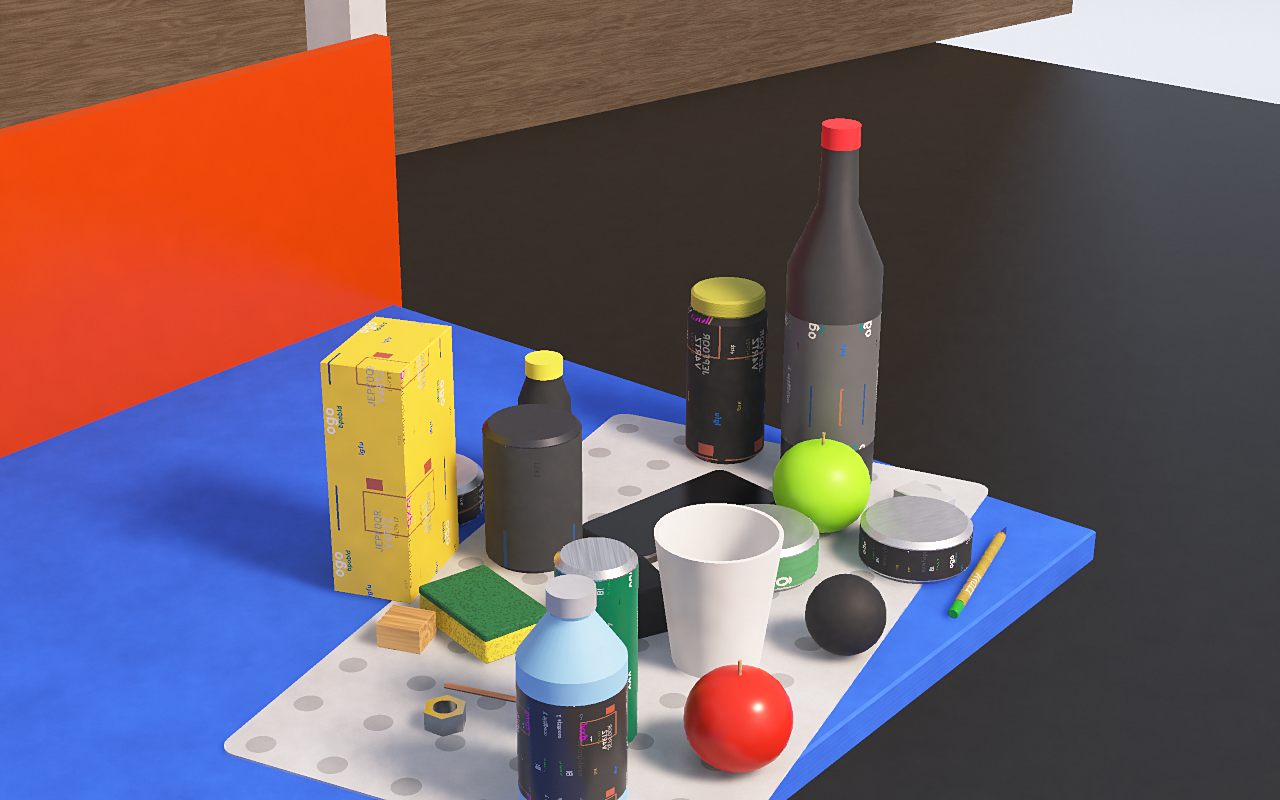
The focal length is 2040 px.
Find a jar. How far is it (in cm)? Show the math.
Position in the image: (726, 370)
Opposite edges: (725, 463), (728, 277)
Apparent size = sqrt((728 - 725)^2 + (463 - 277)^2) = 186 px
Actual size: about 15.5 cm
Depth = focal length * actual size / apparent size = 2040 * 15.5 / 186 = 170.0 cm
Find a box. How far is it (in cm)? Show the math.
Position in the image: (391, 457)
Opposite edges: (384, 318), (394, 600)
Apparent size = sqrt((394 - 384)^2 + (600 - 318)^2) = 282 px
Actual size: about 20.7 cm
Depth = focal length * actual size / apparent size = 2040 * 20.7 / 282 = 149.7 cm
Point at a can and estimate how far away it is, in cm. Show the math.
Position in the image: (915, 539)
Opposite edges: (859, 536), (971, 543)
Apparent size = sqrt((971 - 859)^2 + (543 - 536)^2) = 112 px
Actual size: about 8.3 cm
Depth = focal length * actual size / apparent size = 2040 * 8.3 / 112 = 151.2 cm
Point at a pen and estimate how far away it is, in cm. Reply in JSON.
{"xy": [977, 574], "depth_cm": 152.2}
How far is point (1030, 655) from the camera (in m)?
3.025
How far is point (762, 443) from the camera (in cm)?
171.9
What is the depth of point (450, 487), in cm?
153.6
